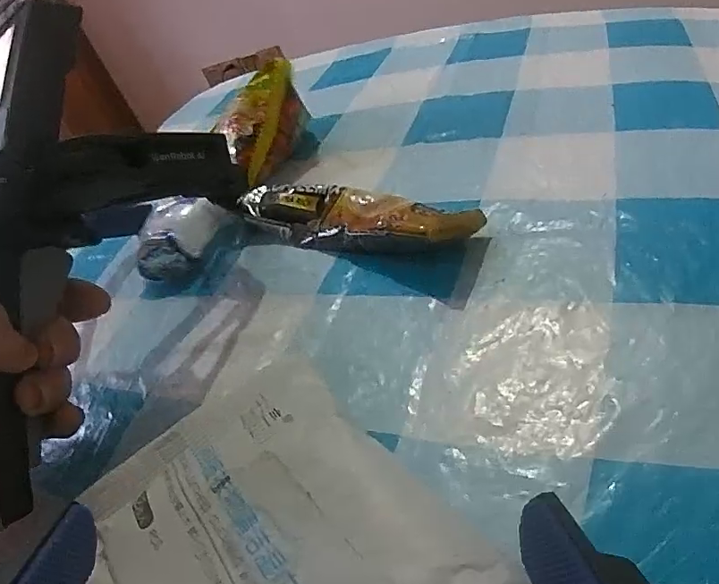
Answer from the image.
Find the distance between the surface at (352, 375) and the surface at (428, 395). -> Roughly 3.0cm in a straight line.
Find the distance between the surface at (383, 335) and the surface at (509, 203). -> Roughly 8.0cm in a straight line.
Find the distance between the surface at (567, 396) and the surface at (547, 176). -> Roughly 11.3cm in a straight line.
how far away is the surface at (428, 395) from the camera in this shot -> I'd say 16.6cm.
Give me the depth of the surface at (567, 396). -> I'd say 14.8cm.
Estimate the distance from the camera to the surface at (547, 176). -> It's about 22.5cm away.
